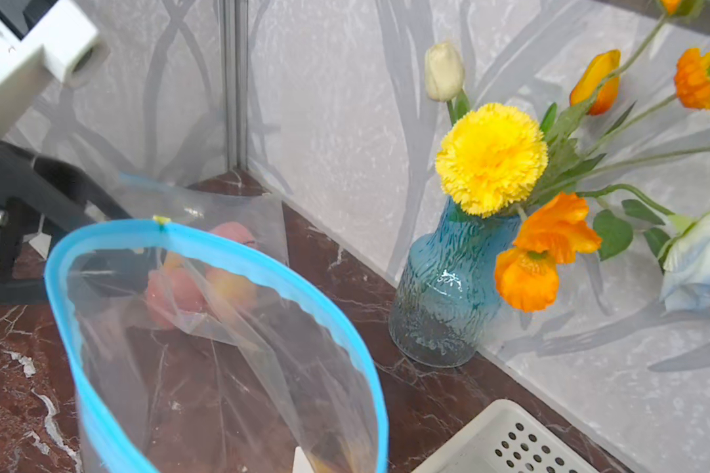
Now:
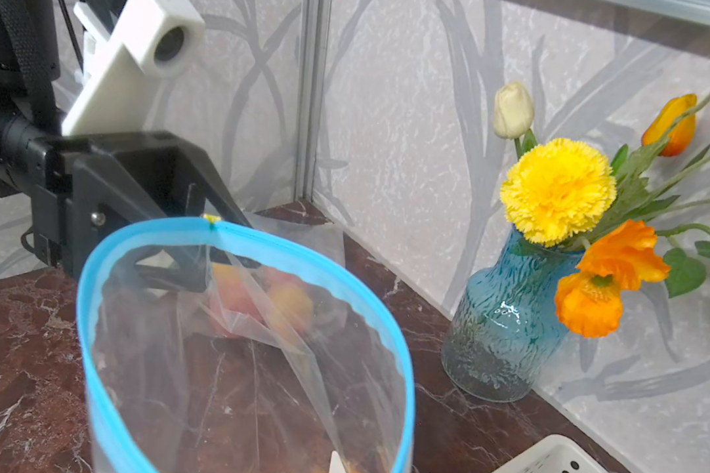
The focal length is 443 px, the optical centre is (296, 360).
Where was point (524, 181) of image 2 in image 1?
[458, 150]
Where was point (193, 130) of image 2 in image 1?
[109, 100]
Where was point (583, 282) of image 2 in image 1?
[520, 256]
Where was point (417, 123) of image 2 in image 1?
[348, 83]
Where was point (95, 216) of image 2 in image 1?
moved
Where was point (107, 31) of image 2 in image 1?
moved
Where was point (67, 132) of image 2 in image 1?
moved
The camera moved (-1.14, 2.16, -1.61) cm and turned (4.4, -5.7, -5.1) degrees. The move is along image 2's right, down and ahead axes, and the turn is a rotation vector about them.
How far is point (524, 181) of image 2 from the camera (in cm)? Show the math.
Same point in image 1: (458, 150)
Lens distortion: small, but non-square pixels can throw off triangulation
Depth by eye ≈ 35.1 cm
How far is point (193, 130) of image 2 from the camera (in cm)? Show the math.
Same point in image 1: (109, 100)
Lens distortion: small, but non-square pixels can throw off triangulation
Depth by eye ≈ 73.9 cm
